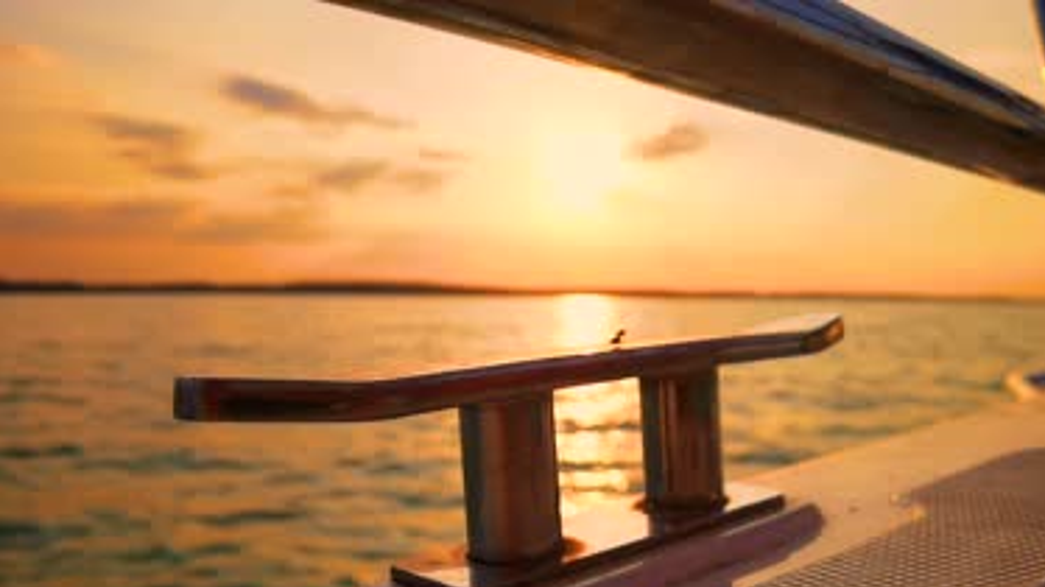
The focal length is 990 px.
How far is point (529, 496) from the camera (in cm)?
27.0
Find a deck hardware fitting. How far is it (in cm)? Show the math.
Location: (532, 451)
Edges: (180, 417), (839, 339)
Span in pixels = √((839 − 180)² + (417 − 339)²) = 664 px
True span ≈ 18.0 cm
Depth = focal length × true span / span in pixels = 990 × 18.0 / 664 = 26.8 cm
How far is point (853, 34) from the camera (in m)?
0.237
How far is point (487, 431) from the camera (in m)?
0.259
